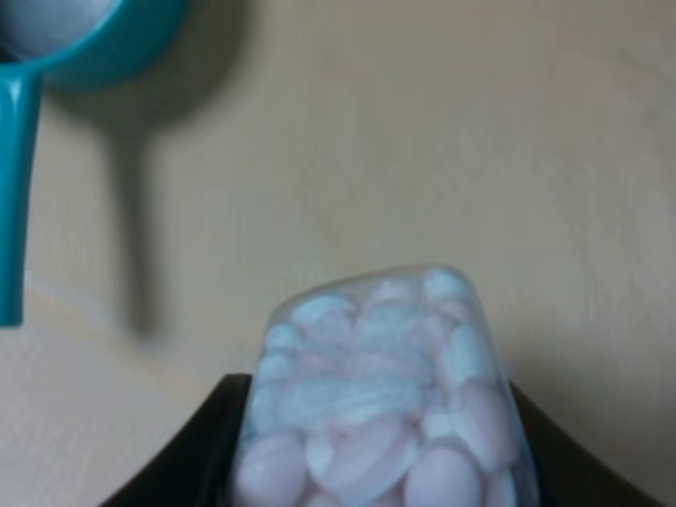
Input: Tell me how far into the scene the spot at pixel (312,147) sits, measured from the camera.
Output: 27.2 cm.
Input: Identify whichever of the spot at pixel (109,320) and the spot at pixel (232,417) lies farther from the camera.
Output: The spot at pixel (109,320).
Input: If you measured from the camera, would the spot at pixel (10,162) or the spot at pixel (507,271) be closer?
Output: The spot at pixel (10,162).
Input: what depth is the spot at pixel (615,444) at
Output: 28.1 cm.
Input: Need depth of the spot at pixel (14,59) from the camera.
Output: 26.9 cm.
